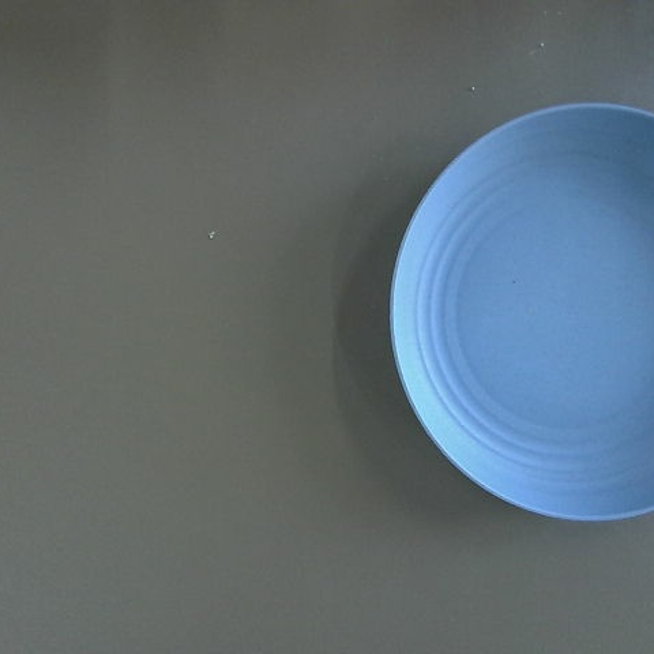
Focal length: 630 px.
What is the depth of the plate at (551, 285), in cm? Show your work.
Actual size ≈ 21.9 cm
Opposite edges: (550, 108), (550, 514)
Size in the image = 514 - 108 = 406 px
Distance = focal length · actual size / size in the image = 630 · 21.9 / 406 = 34.0 cm
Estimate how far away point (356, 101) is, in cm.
36.0
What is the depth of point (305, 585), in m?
0.357
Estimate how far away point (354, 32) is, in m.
0.359
